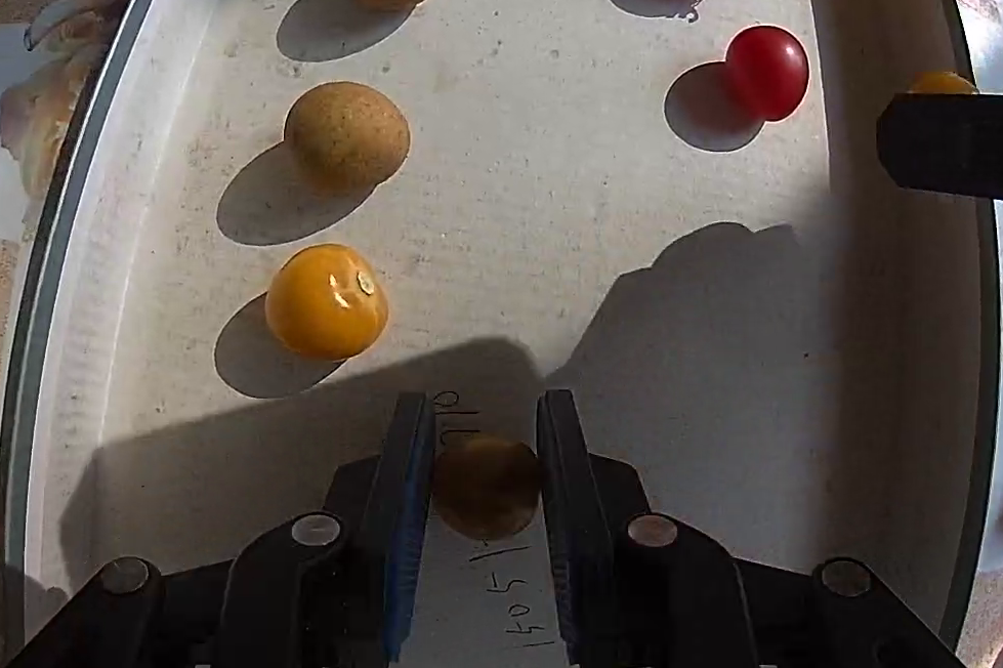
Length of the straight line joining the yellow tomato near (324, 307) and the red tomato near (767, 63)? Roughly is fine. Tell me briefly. They're about 12 centimeters apart.
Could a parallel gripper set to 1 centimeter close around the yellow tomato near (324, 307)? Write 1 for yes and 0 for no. 0
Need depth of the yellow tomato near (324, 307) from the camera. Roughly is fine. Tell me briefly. Maybe 12 centimeters.
